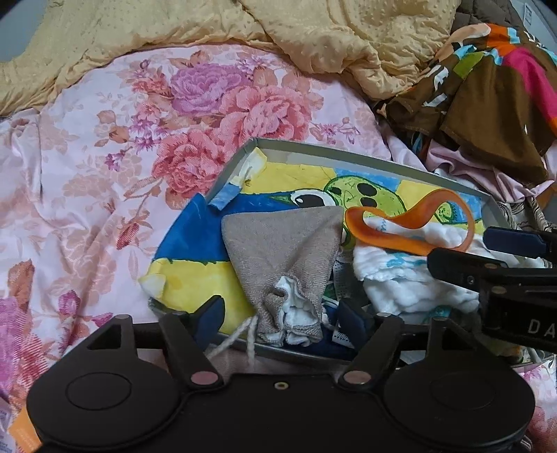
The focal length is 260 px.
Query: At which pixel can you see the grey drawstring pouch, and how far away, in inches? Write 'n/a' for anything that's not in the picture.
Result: (282,251), 7.4 in
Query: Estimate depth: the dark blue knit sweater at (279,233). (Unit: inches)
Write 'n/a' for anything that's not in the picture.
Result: n/a
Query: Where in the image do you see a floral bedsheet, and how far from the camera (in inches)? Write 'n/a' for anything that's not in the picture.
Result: (104,156), 10.9 in
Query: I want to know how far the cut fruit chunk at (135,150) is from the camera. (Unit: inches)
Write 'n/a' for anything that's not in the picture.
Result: n/a
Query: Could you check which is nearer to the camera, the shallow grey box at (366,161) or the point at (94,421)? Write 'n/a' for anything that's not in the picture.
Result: The point at (94,421).
